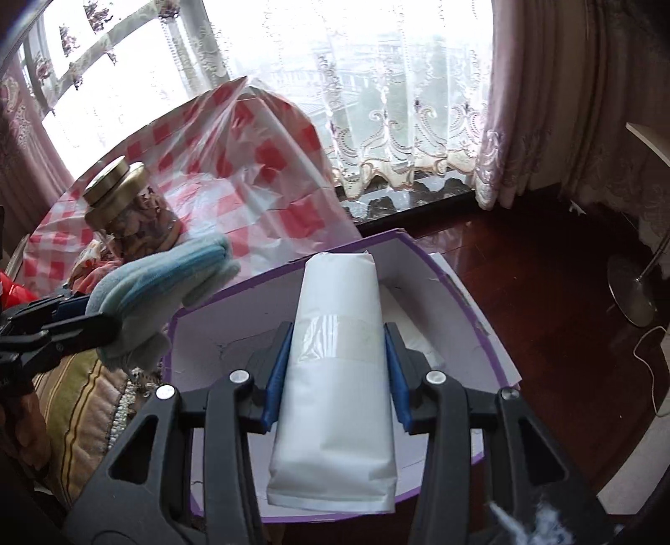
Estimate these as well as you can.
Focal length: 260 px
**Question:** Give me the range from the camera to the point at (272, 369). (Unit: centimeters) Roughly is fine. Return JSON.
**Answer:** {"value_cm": 8}

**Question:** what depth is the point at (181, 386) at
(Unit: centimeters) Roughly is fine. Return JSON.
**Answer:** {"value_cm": 23}

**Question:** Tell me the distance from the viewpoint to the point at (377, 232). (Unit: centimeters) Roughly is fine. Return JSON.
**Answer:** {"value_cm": 115}

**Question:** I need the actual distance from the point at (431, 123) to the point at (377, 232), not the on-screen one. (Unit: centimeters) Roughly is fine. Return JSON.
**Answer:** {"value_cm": 54}

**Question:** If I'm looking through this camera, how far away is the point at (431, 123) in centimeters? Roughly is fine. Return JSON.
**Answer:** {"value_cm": 89}

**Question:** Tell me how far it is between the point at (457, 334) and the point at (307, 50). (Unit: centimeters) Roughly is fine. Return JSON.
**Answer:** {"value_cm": 83}

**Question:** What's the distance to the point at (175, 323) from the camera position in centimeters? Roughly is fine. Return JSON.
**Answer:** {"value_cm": 26}

